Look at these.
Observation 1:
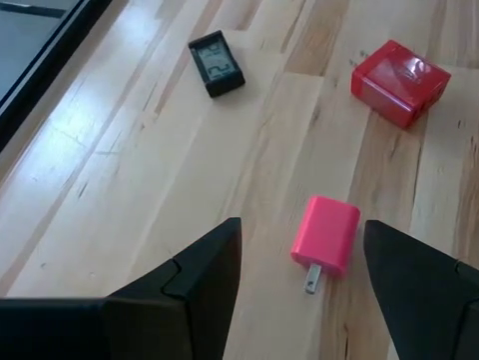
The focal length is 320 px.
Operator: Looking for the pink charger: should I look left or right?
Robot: Right
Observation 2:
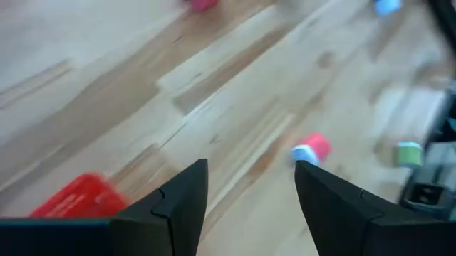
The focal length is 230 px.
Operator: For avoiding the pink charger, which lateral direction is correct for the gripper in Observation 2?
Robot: Left
